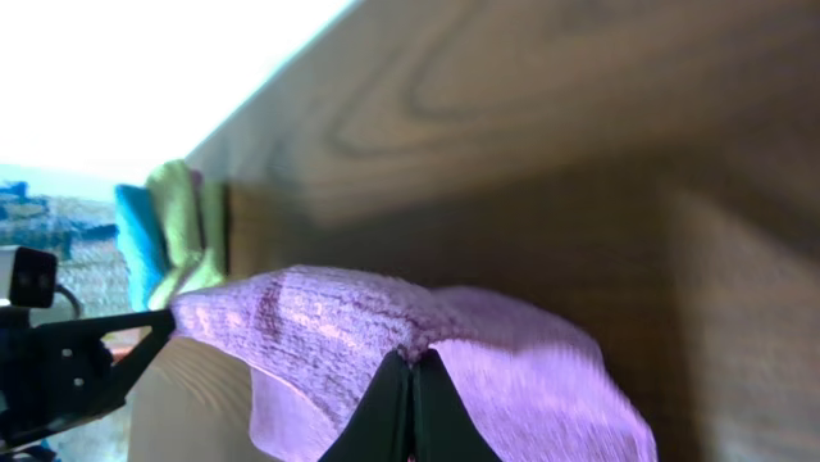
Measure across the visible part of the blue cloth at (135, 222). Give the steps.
True size ≈ 12.3 cm
Edges: (127, 185), (151, 292)
Size in pixels = √((151 − 127)² + (292 − 185)²) = 110 px
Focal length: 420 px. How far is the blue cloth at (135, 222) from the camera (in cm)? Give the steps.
Depth = focal length × true size ÷ size in pixels = 420 × 12.3 ÷ 110 = 47.0 cm
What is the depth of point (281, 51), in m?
0.419
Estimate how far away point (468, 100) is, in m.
0.221
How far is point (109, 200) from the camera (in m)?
1.018
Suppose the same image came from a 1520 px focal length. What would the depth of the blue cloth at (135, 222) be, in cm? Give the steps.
Depth = focal length × true size ÷ size in pixels = 1520 × 12.3 ÷ 110 = 170.0 cm
